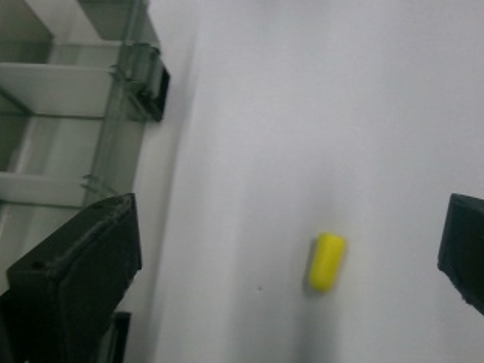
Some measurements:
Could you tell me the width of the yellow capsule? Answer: About 0.5 inches across.
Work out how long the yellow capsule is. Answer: About 1.0 inches, I think.
